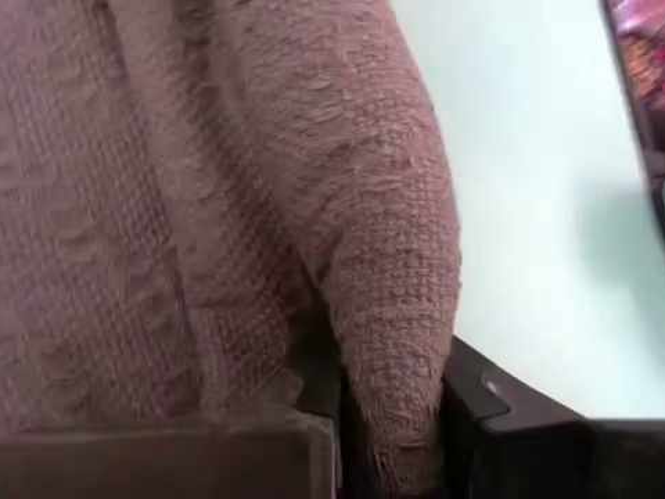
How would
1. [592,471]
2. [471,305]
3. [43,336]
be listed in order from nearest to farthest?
[592,471] < [43,336] < [471,305]

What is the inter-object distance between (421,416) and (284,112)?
0.06 metres

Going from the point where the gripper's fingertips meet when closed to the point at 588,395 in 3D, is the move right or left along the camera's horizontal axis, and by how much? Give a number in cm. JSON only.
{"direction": "right", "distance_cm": 7.3}

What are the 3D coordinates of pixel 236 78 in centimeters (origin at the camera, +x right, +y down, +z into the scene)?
(-2.1, -3.8, 10.0)

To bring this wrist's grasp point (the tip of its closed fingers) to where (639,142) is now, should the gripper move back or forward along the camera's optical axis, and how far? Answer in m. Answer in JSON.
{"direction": "forward", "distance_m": 0.068}

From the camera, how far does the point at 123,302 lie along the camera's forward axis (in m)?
0.10

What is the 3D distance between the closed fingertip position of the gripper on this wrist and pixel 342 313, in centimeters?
3.1

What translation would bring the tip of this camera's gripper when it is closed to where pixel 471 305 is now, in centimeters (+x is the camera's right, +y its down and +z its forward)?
(3.1, -0.4, 2.3)

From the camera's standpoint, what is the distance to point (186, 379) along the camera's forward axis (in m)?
0.10

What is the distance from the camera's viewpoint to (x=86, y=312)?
3.90 inches

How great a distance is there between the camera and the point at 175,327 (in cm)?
10.4

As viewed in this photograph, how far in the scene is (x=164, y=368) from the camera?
0.10 meters

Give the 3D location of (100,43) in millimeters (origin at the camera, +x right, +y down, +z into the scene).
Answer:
(-57, -51, 110)

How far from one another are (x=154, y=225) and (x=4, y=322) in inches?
1.44

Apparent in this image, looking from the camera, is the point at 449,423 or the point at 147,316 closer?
the point at 449,423

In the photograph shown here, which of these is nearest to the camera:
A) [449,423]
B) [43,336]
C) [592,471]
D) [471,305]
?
[592,471]

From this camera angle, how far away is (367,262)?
7.8 centimetres

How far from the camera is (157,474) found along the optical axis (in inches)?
1.43

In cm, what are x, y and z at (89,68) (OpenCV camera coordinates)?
(-5.9, -4.4, 10.9)

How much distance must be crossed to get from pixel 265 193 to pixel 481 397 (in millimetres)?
62

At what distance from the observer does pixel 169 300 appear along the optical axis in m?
0.10

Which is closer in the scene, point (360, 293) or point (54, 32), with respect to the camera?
point (360, 293)

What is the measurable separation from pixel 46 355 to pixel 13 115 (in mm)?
56

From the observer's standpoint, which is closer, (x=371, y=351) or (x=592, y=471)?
(x=592, y=471)

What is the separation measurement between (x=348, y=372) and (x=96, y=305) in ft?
0.20

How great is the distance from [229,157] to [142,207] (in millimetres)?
25

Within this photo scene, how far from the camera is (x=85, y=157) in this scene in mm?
105
